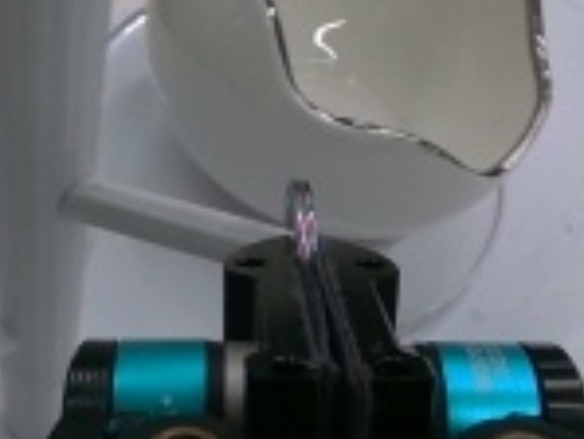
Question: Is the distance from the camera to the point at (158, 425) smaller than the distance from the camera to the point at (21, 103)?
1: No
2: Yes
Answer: 2: Yes

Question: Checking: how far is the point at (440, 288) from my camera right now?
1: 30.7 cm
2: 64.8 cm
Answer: 1: 30.7 cm

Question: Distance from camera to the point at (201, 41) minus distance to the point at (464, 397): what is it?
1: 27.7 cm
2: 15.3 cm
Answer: 2: 15.3 cm

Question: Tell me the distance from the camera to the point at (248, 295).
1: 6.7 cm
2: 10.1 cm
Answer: 2: 10.1 cm

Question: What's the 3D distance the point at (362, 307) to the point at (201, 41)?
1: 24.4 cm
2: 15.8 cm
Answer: 2: 15.8 cm

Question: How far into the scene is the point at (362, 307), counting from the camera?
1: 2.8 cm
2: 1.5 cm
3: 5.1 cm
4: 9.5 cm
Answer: 4: 9.5 cm

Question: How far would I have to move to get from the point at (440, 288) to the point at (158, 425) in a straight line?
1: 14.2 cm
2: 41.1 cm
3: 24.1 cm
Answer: 3: 24.1 cm

